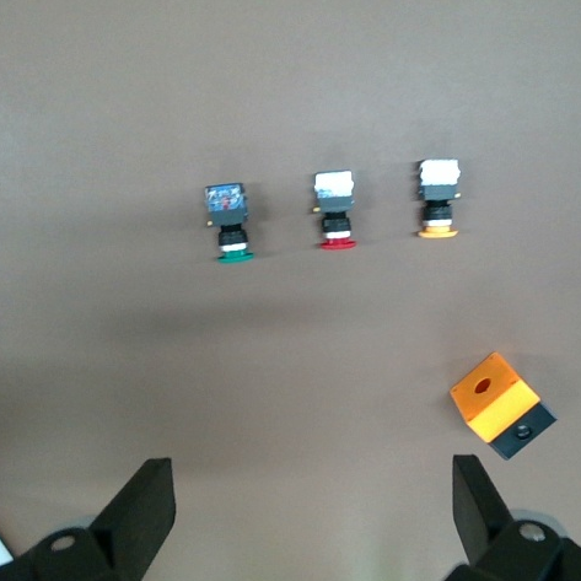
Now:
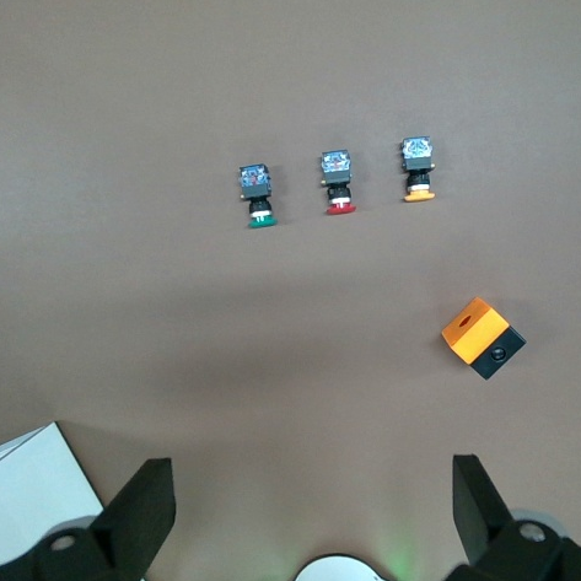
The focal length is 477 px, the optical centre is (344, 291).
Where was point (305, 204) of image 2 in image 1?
[291, 233]
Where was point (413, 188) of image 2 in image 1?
[431, 223]
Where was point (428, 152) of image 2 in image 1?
[453, 180]
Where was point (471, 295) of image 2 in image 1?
[489, 350]
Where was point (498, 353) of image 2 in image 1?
[522, 430]
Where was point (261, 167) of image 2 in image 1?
[235, 187]
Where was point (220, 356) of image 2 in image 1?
[179, 414]
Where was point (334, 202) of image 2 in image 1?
[330, 236]
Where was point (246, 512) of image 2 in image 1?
out of view
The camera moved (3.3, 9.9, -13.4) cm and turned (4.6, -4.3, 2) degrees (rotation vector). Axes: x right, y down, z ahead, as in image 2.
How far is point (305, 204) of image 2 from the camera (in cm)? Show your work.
Same point in image 1: (291, 233)
Lens distortion: small
Corrected for the turn = (291, 233) rotated by (-4.6, 4.3, -2) degrees = (326, 273)
Shift in y = 273 - 204 = 69 px
Pixels from centre = 273 - 291 = -18 px
Depth = (focal length × move down - pixels from centre × move ahead) / shift = (477 × 9.9 - (-18) × (-13.4)) / 69 = (4722.3 - 241.2) / 69 = 4481.1 / 69 = 64.9 cm
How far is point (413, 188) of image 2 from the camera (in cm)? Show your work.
Same point in image 1: (431, 223)
Lens distortion: small
Corrected for the turn = (431, 223) rotated by (-4.6, 4.3, -2) degrees = (466, 257)
Shift in y = 257 - 188 = 69 px
Pixels from centre = 257 - 291 = -34 px
Depth = (focal length × move down - pixels from centre × move ahead) / shift = (477 × 9.9 - (-34) × (-13.4)) / 69 = (4722.3 - 455.6) / 69 = 4266.7 / 69 = 61.8 cm
